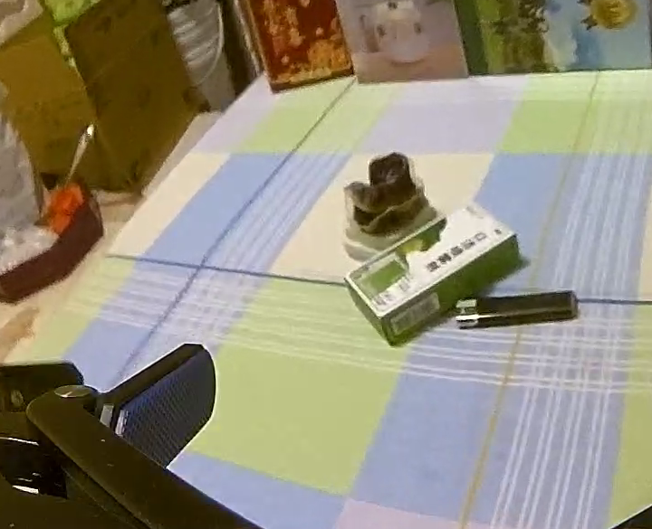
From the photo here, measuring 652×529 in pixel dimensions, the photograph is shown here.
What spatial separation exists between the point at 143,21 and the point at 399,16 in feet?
3.027

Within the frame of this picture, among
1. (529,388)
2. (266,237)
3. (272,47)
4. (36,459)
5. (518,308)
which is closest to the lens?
(36,459)

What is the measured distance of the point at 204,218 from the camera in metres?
0.647

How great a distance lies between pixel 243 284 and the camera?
1.821ft

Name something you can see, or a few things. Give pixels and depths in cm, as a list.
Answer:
- black lighter-like stick [518,310]: 43.8 cm

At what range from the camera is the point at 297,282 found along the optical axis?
21.13 inches

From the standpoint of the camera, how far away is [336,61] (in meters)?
0.772

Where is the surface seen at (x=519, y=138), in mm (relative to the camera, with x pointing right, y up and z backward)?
(176, 114, -595)

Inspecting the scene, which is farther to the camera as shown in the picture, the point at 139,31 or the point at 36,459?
the point at 139,31

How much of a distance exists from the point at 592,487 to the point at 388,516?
4.40 inches

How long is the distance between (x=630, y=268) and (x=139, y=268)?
42.5cm

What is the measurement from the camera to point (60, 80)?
4.054 ft

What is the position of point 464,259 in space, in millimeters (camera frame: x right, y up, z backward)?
(93, 3, -454)

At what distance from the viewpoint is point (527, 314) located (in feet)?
1.424

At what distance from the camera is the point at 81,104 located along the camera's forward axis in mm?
1258

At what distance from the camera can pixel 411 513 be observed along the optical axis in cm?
35.5

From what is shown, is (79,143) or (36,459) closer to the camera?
(36,459)

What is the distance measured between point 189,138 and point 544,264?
1.237 m
